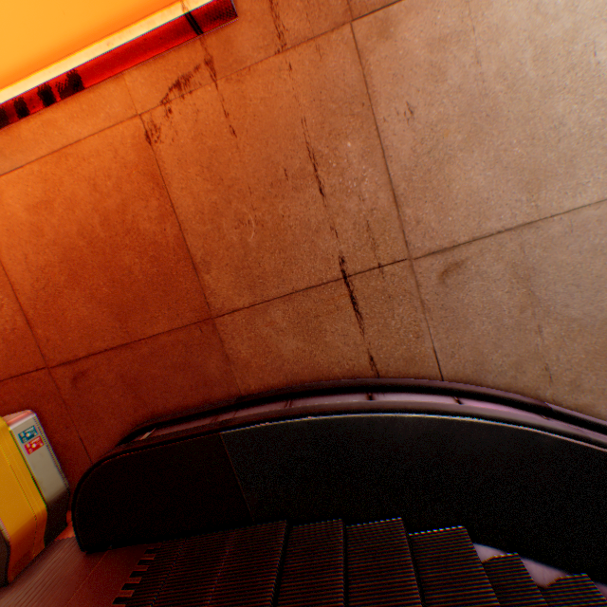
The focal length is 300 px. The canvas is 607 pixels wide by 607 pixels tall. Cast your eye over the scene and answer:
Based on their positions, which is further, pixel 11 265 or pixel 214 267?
pixel 11 265

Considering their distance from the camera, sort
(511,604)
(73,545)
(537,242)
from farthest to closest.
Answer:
(73,545)
(537,242)
(511,604)

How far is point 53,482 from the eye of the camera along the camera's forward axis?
2.39 meters

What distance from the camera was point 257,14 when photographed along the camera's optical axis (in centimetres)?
190

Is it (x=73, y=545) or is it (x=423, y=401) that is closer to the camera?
(x=423, y=401)

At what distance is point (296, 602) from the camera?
4.87 ft

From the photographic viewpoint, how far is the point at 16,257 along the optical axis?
2393mm

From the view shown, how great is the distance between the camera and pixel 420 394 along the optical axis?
201cm

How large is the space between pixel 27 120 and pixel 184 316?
5.83 ft

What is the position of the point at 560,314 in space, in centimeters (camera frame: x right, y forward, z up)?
(170, 201, -7)

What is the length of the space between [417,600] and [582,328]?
189 cm

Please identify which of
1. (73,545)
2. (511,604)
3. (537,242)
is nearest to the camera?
(511,604)

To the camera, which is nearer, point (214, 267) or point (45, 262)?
point (214, 267)

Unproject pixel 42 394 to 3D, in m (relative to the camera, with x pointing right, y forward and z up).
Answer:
(-2.24, 2.60, -0.78)

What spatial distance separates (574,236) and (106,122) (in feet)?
10.5

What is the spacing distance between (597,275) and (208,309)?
2.63m

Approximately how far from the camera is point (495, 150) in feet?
6.17

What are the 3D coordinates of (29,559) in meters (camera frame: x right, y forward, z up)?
(-2.03, 2.25, -1.90)

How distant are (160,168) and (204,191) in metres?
0.35

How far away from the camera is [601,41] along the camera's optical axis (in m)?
1.72

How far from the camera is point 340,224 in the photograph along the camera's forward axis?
2.06 metres

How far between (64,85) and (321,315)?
2281 millimetres

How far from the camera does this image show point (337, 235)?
6.82ft
